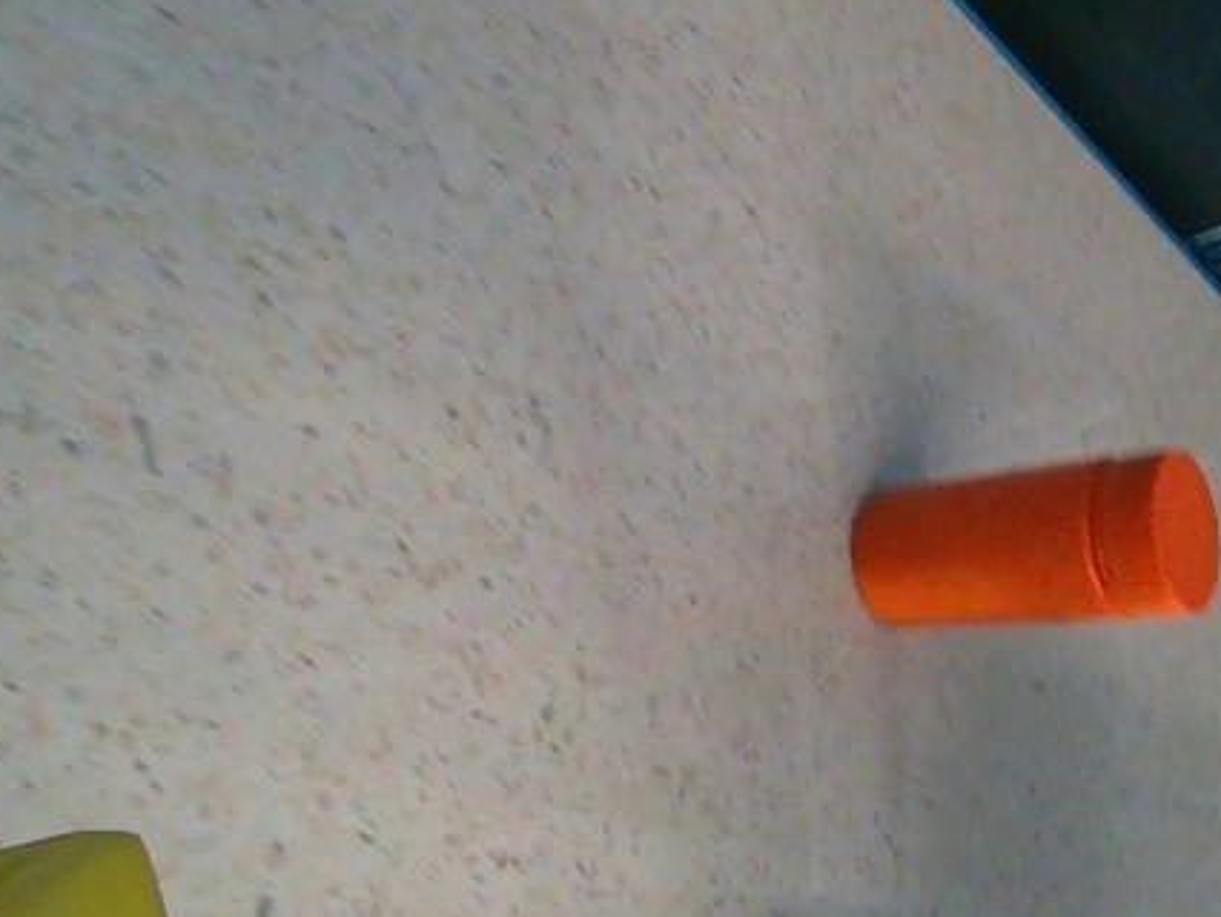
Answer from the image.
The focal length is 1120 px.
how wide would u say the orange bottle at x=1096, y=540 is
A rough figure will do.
Around 5 cm
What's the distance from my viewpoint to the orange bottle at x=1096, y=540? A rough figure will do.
Around 33 cm
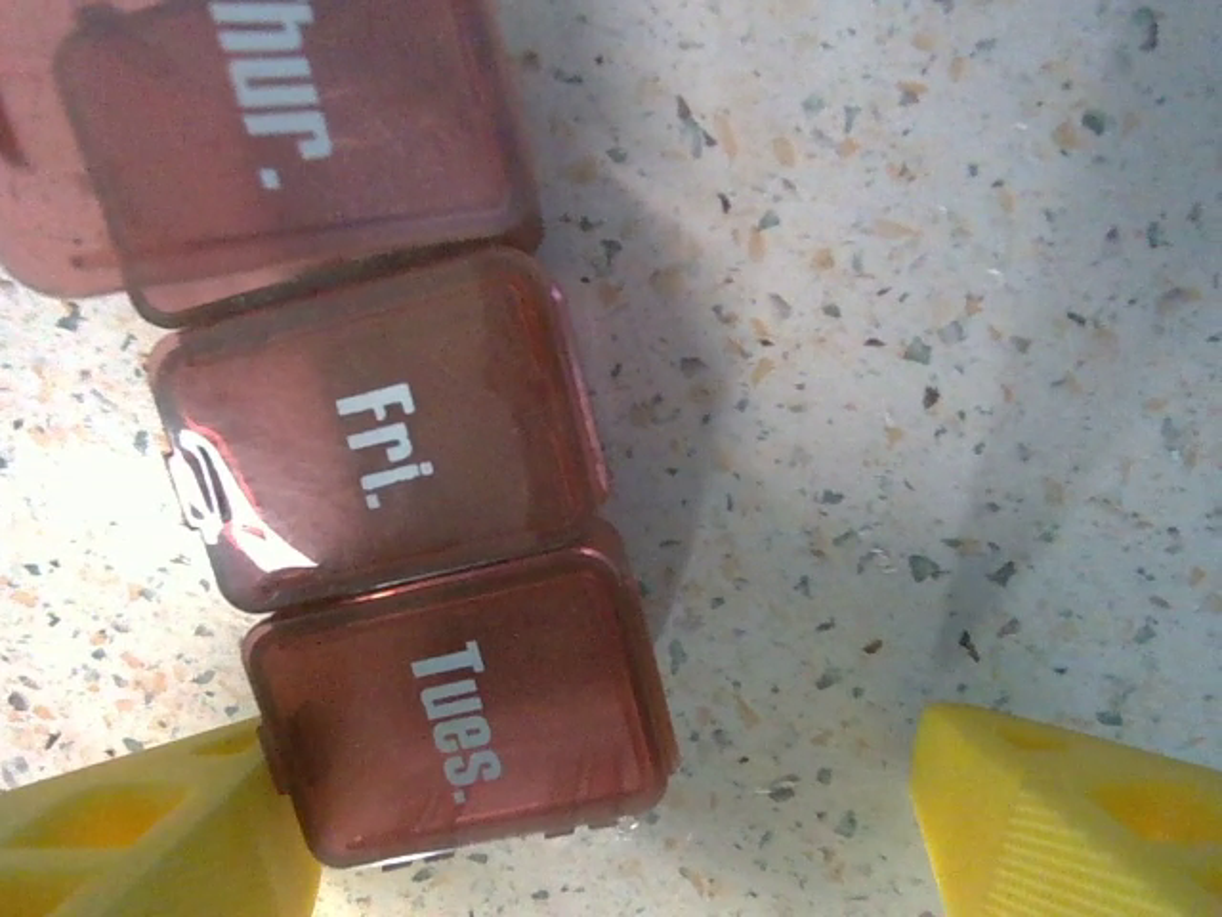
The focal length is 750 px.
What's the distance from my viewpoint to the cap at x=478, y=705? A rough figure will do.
Around 8 cm
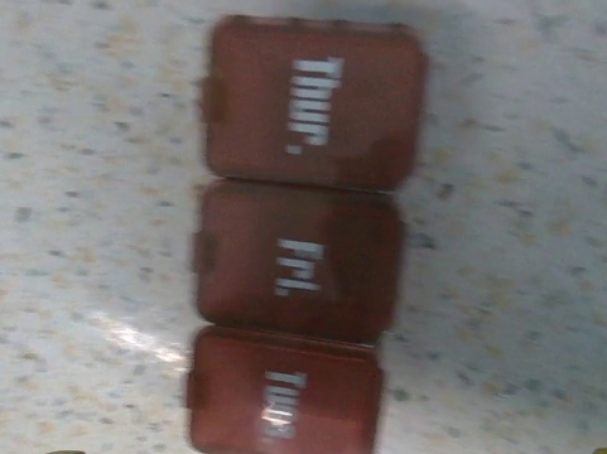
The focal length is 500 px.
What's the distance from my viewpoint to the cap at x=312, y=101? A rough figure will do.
Around 9 cm
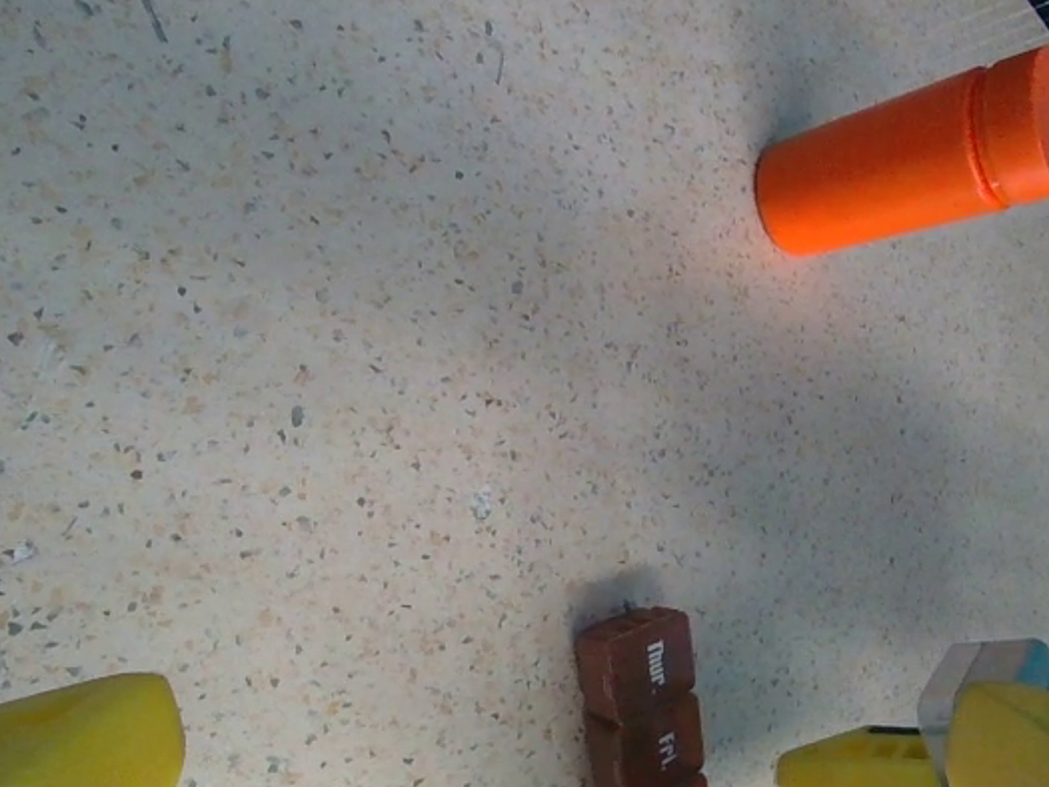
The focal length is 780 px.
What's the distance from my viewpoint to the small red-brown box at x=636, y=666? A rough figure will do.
Around 25 cm
